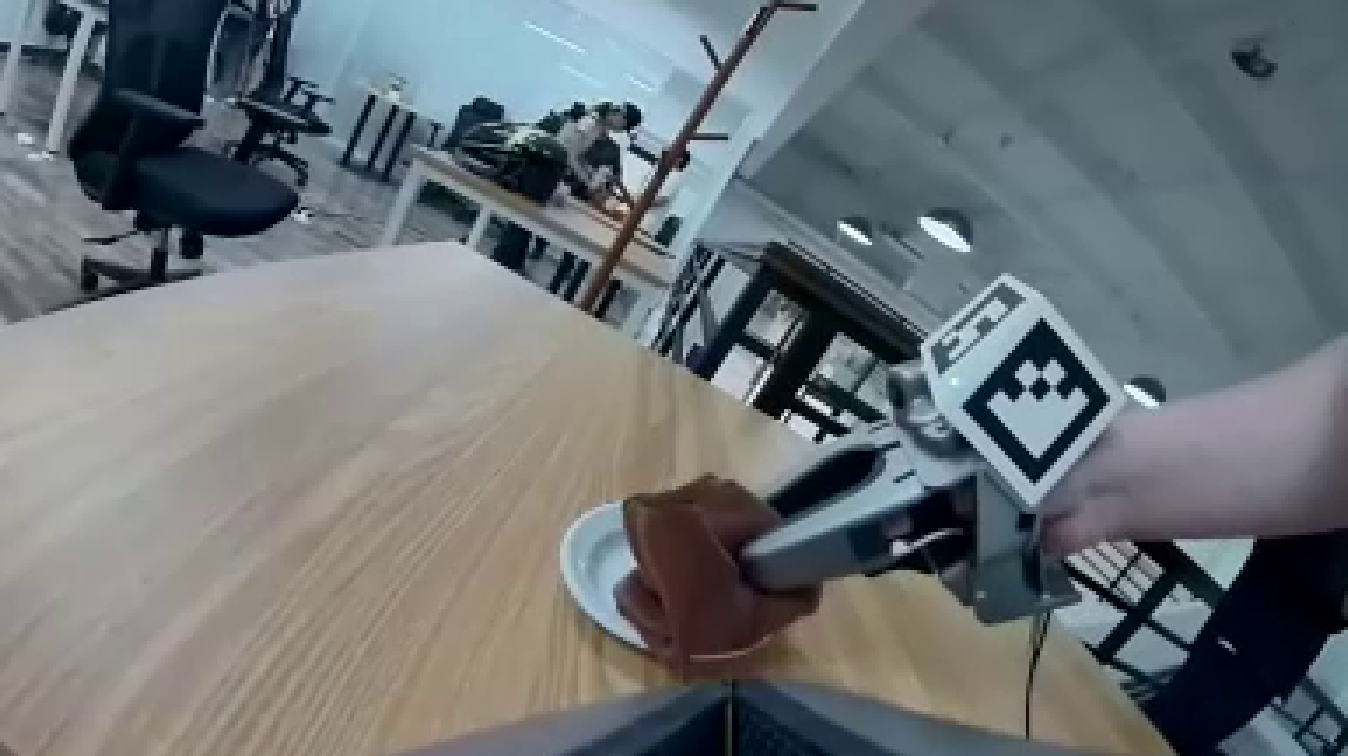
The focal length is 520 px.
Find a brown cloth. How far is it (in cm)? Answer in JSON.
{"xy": [691, 600], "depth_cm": 21.9}
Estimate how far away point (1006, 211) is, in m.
5.084
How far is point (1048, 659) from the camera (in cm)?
58.3
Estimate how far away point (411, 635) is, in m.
0.187
